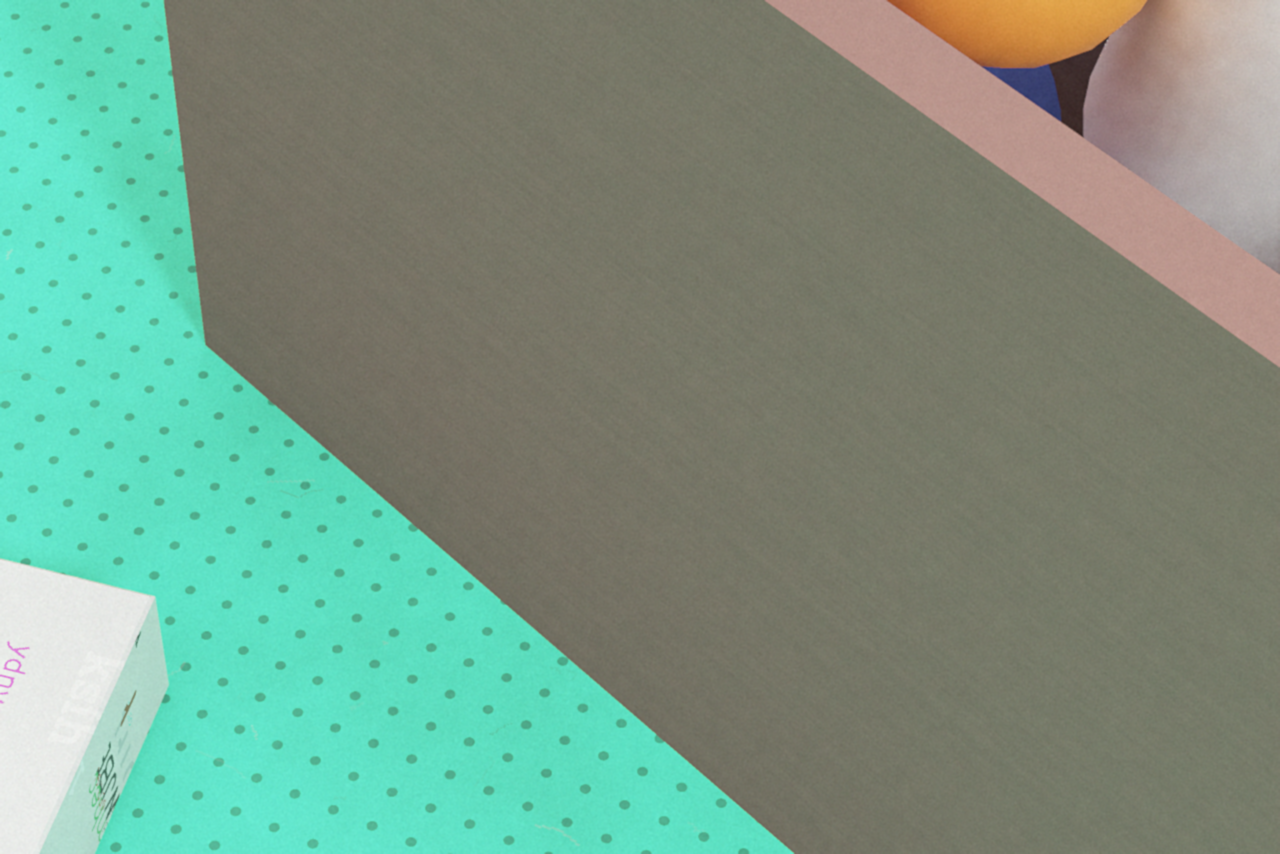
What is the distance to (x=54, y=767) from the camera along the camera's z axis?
2.039ft

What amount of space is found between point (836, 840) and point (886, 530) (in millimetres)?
104

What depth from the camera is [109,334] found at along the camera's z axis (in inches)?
28.83

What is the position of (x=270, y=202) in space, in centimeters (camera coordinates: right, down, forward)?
(-7.6, -4.6, 66.3)

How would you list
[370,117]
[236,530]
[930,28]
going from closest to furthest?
1. [930,28]
2. [370,117]
3. [236,530]

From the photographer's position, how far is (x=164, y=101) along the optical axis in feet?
2.552

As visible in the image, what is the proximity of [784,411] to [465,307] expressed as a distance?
9.2 cm

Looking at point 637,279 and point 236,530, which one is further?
point 236,530

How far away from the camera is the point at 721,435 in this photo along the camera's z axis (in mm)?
578

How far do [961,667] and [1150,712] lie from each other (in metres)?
0.046

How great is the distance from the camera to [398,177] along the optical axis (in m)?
0.614

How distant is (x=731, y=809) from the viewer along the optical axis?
25.94 inches

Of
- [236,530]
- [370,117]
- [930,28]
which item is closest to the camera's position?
[930,28]

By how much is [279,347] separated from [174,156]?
0.286 feet

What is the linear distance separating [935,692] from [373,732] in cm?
14.5

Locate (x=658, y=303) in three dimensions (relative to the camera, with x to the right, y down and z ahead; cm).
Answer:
(0.3, -2.2, 56.8)

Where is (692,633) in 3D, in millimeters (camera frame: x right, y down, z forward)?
(10, 40, 631)

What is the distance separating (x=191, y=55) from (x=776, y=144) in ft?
0.596

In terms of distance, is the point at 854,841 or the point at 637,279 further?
the point at 854,841

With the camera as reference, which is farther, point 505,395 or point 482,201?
point 505,395

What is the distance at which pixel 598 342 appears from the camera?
0.592 m

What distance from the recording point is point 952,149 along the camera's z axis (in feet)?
1.566

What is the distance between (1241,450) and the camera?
1.530ft
